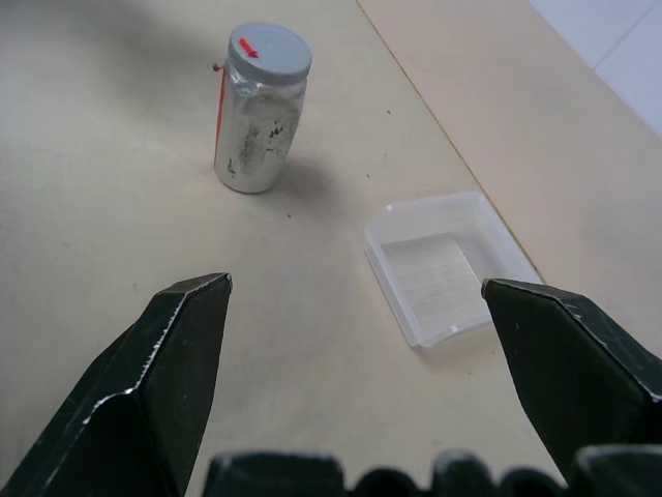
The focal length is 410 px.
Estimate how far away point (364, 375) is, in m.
0.271
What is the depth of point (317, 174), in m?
0.355
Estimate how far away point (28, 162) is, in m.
0.278
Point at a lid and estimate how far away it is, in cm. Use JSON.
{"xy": [270, 54], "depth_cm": 24.3}
